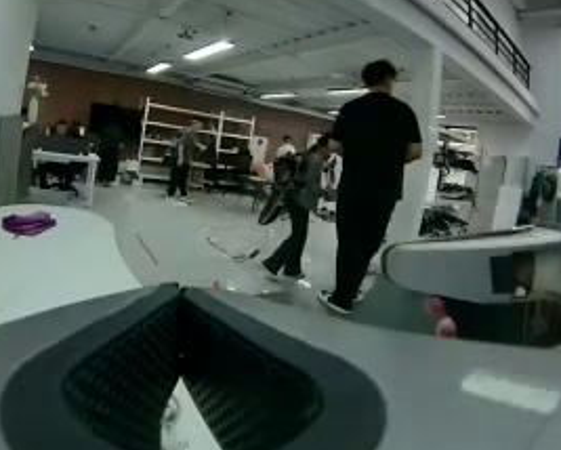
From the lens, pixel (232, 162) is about 5.78 m away.
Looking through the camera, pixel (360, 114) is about 2.09 m away.
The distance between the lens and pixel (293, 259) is 3.50 m.
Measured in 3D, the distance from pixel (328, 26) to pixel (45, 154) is 4.05 m.
